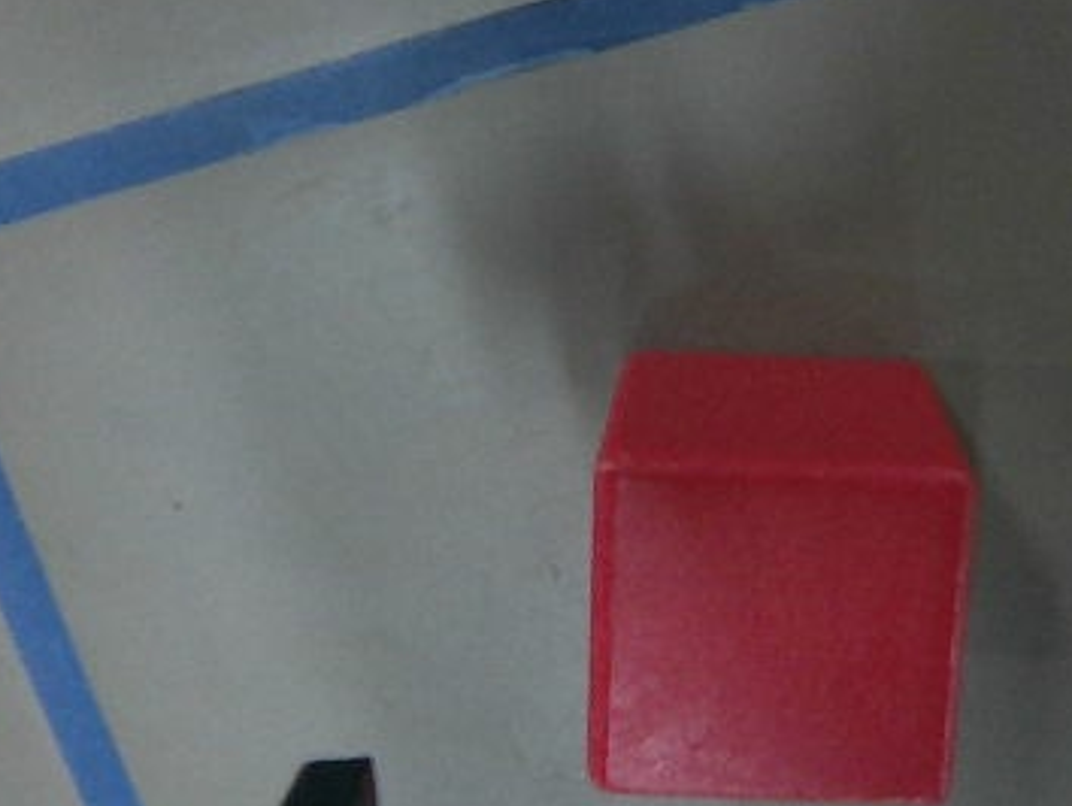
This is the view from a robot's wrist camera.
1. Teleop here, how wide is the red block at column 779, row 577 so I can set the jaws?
Approximately 0.049 m.
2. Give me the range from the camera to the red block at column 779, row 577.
Somewhere near 0.184 m.
